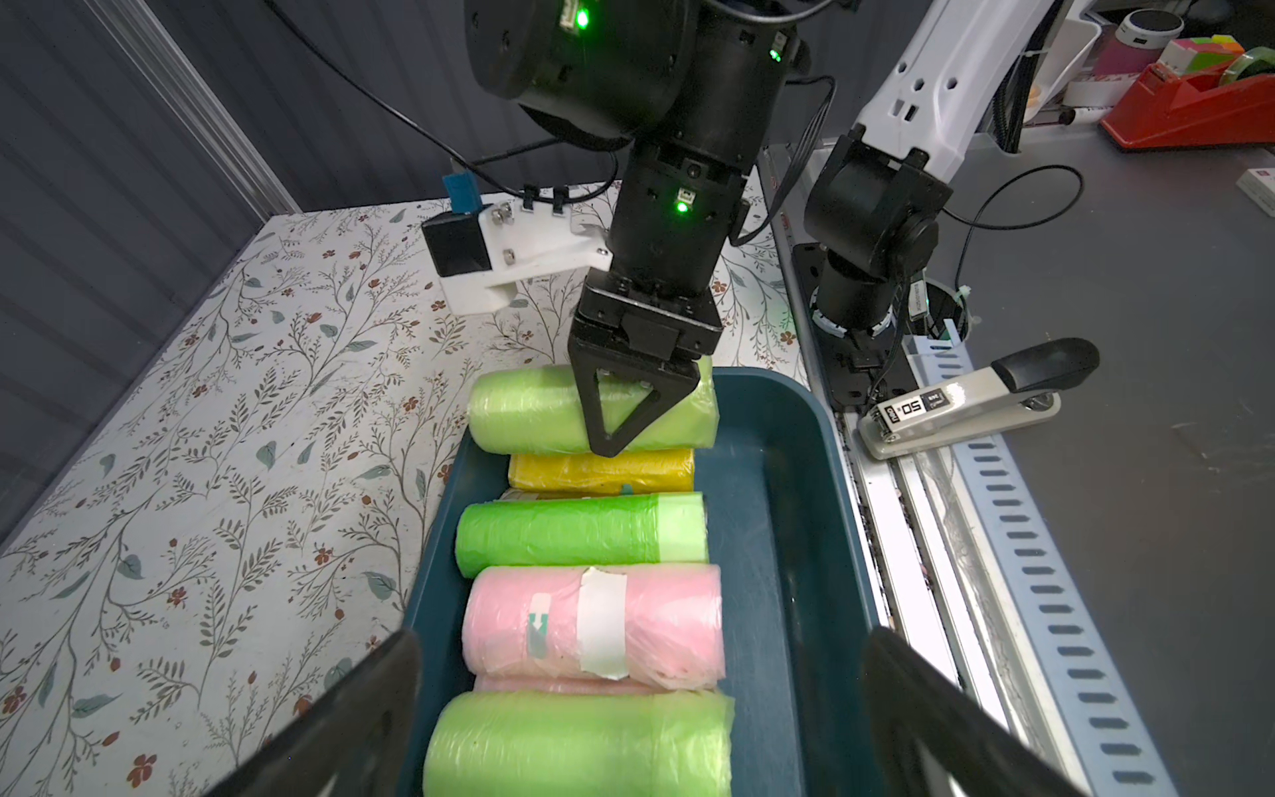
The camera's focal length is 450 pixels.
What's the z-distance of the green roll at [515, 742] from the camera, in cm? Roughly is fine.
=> around 20 centimeters
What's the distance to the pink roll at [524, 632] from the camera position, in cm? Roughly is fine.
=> around 22 centimeters
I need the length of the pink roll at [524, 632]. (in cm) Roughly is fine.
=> around 13 centimeters
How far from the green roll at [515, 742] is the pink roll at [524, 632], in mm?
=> around 41 millimeters
